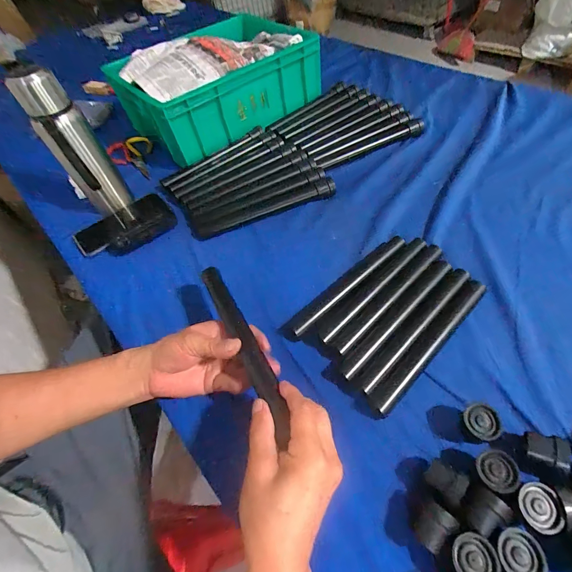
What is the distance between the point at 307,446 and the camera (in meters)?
0.28

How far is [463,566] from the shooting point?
276mm

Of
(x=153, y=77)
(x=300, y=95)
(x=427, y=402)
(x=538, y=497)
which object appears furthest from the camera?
(x=300, y=95)

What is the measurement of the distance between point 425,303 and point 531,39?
2398 millimetres

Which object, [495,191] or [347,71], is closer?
[495,191]

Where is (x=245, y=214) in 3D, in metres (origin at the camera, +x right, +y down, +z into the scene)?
(-0.069, -0.130, 0.589)

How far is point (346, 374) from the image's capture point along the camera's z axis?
39.5 centimetres

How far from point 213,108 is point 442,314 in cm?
54.8

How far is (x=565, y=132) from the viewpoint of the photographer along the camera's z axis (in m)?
0.58

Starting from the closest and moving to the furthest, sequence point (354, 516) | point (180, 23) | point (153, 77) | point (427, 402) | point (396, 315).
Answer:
point (354, 516) < point (427, 402) < point (396, 315) < point (153, 77) < point (180, 23)

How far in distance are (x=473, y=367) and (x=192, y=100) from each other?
624mm

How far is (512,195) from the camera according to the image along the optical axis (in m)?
0.52

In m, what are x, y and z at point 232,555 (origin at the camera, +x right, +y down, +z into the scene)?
(-0.092, 0.482, 0.645)

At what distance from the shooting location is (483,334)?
0.41 metres

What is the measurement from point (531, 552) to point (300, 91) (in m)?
0.85

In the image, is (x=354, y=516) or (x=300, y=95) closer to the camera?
(x=354, y=516)

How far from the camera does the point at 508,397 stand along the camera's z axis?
37.0 centimetres

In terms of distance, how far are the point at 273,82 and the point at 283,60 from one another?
50mm

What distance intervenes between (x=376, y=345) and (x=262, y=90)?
59.9cm

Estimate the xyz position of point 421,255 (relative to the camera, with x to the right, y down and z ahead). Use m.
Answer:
(0.199, -0.046, 0.472)

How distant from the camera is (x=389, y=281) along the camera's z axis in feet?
1.50

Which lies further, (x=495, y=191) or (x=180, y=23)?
(x=180, y=23)

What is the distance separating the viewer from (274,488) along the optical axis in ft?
0.88
